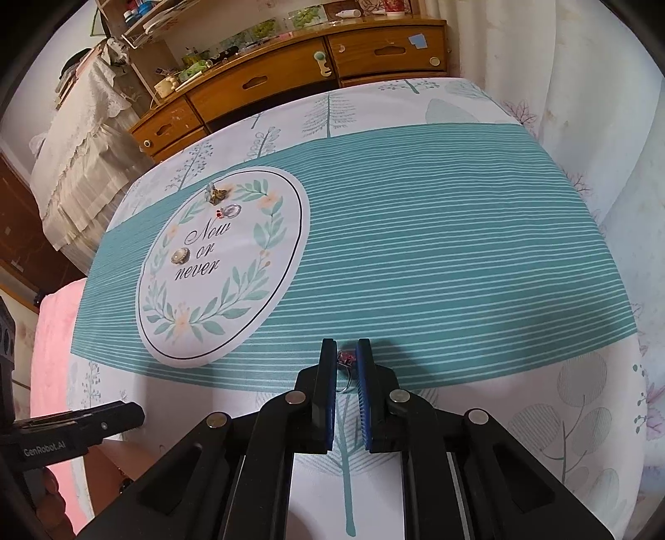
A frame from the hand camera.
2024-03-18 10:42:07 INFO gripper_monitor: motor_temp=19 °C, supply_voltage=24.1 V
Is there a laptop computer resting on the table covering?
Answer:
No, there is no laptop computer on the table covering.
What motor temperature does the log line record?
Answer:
The log line records a motor temperature of 19 °C.
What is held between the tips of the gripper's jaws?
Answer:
A ring with a reddish top
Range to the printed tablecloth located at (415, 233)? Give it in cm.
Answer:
15.8 cm.
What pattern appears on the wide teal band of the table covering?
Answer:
The teal band is marked with thin white horizontal stripes.
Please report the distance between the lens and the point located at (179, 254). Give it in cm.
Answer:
20.4 cm.
